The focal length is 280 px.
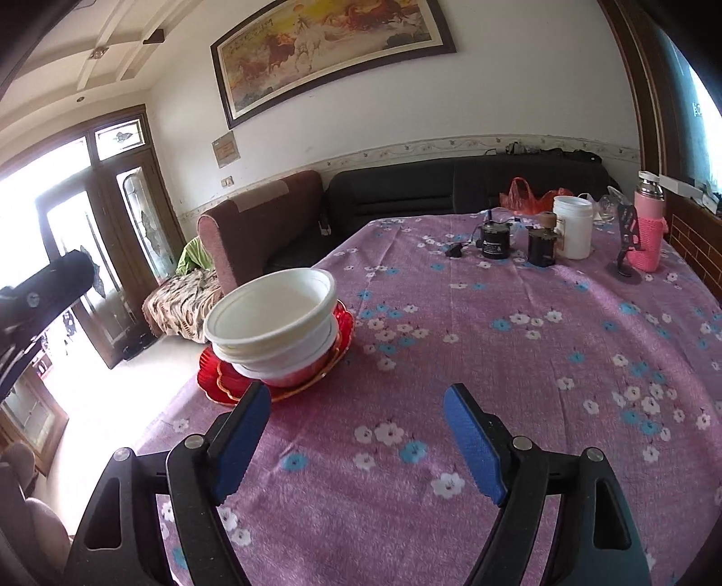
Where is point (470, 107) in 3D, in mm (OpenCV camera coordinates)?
(692, -1242, 1242)

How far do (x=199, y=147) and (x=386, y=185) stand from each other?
2.057 meters

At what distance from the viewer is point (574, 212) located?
0.356 meters

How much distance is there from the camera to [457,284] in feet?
1.362

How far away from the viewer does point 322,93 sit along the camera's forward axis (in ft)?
4.925

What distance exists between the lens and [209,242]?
4.201 feet

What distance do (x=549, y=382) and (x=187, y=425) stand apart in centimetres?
41.3

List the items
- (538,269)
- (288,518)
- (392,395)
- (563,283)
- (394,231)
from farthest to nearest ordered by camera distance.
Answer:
(394,231) > (538,269) > (563,283) > (392,395) > (288,518)

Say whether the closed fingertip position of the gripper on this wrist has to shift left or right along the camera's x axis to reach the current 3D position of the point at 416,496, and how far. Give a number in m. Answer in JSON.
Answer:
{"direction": "right", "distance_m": 0.045}

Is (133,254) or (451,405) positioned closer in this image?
(451,405)

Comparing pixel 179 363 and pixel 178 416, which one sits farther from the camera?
pixel 179 363

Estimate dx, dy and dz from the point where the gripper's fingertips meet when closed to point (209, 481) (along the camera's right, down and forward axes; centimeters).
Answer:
(-4.2, 1.0, -7.1)

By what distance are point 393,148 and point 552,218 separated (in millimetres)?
1538

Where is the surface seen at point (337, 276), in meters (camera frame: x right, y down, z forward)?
(-0.037, -0.066, 0.532)

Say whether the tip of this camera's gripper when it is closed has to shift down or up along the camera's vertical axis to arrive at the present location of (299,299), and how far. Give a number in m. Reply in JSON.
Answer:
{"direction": "up", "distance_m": 0.050}

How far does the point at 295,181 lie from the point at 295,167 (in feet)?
1.273

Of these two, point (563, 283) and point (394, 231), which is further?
point (394, 231)

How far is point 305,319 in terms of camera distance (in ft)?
0.783

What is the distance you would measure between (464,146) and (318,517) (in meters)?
1.858

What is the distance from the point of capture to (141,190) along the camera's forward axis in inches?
87.75

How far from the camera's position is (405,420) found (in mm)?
240

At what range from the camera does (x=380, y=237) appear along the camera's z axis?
0.685 meters

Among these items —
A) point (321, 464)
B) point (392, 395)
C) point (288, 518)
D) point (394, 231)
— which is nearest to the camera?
point (288, 518)

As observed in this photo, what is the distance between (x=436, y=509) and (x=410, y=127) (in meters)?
1.887

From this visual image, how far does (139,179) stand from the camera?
2.163 metres

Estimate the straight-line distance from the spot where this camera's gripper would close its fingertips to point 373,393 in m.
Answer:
0.158

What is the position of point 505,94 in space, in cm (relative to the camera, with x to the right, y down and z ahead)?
(89.1, -129.8, 109.2)
